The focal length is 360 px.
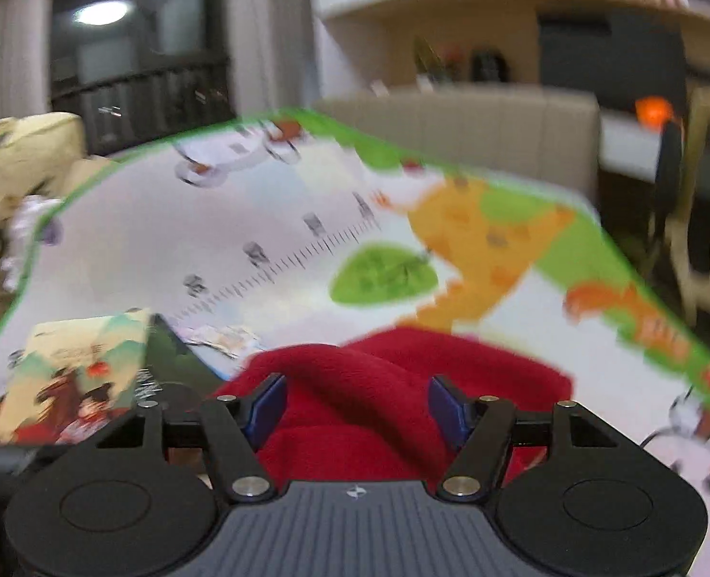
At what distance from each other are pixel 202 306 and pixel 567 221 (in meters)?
0.621

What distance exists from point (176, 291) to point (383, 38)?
7.131 ft

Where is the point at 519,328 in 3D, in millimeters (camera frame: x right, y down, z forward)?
(197, 47, 396)

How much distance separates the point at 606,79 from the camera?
3.395 feet

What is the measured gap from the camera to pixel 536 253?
1.730ft

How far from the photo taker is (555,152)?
103.2 cm

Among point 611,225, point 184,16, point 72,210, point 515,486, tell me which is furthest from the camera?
point 184,16

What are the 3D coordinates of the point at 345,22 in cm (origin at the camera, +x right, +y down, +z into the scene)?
(-5.5, -158.3, 169.9)

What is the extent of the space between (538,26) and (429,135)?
0.818m

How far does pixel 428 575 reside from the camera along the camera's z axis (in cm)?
3.5

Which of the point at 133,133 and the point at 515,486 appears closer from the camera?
the point at 515,486

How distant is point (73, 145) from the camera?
0.699 meters

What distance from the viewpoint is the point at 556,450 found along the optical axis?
0.200 feet

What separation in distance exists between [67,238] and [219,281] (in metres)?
0.288

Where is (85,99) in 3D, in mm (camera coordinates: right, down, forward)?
(-1763, -1258, 1594)

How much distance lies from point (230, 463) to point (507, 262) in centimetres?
53.4

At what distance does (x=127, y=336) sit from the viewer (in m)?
0.377

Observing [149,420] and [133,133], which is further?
[133,133]

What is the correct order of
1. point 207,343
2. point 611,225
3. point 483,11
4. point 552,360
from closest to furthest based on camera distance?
point 552,360, point 207,343, point 611,225, point 483,11

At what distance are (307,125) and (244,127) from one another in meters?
0.125

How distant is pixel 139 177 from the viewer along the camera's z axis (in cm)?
47.4

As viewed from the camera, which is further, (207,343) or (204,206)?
(204,206)

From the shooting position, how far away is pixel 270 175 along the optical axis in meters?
0.553
